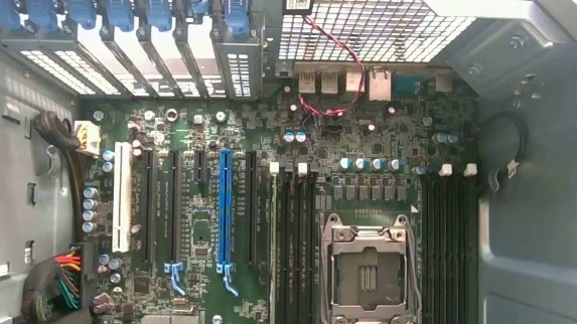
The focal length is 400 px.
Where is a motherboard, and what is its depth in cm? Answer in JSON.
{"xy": [261, 228], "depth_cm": 32.4}
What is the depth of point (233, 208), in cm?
32.4
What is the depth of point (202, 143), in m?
0.327
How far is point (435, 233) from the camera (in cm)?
32.3
